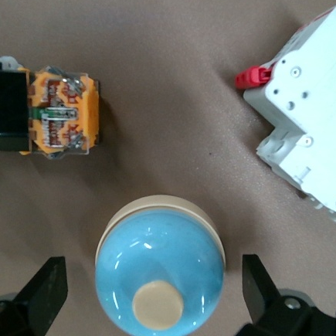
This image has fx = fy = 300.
the orange push-button switch near 18,112 lateral displacement from the jaws (centimetres): left: 5
the white circuit breaker near 333,112 lateral displacement from the jaws (centimetres): right: 7
Image vertical correction to aim the jaws at the white circuit breaker near 333,112: up
